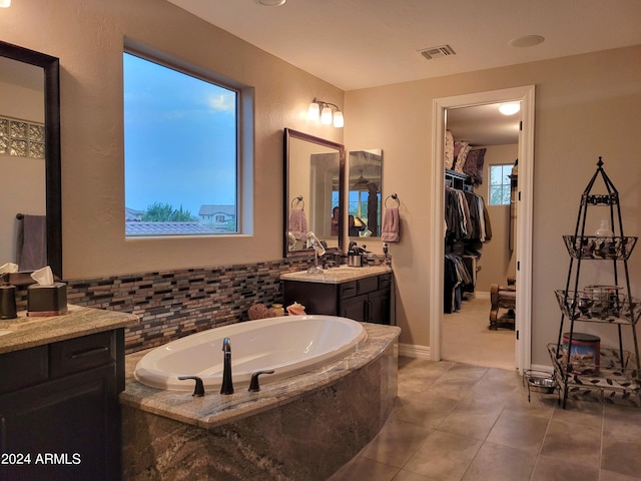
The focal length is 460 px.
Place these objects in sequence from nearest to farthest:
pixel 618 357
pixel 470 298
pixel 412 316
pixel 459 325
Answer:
pixel 618 357, pixel 412 316, pixel 459 325, pixel 470 298

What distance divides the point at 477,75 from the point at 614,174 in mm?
1342

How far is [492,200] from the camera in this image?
7633 mm

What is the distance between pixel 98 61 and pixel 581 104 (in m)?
3.34

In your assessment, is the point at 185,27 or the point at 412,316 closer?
the point at 185,27

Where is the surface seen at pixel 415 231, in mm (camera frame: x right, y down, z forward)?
(865, -78, 4203)

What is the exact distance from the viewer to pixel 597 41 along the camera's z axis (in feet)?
10.7

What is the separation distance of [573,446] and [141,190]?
284 centimetres

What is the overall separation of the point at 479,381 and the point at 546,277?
0.98 meters

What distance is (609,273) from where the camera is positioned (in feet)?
11.3

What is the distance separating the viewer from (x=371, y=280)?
3.93 meters

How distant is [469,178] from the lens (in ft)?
23.3

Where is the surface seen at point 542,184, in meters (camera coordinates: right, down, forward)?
(1.76, -0.44, 3.65)

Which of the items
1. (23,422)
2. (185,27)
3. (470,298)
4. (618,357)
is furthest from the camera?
(470,298)

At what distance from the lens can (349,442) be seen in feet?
7.72

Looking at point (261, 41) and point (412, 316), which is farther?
point (412, 316)

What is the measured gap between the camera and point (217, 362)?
2.79 meters

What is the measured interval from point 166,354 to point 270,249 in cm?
133

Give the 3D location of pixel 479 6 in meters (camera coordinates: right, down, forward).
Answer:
(0.95, -1.40, 2.76)

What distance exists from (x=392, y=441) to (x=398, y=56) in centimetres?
276

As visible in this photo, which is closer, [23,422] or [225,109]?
[23,422]

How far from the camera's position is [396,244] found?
4277 millimetres

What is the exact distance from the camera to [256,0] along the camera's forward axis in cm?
268
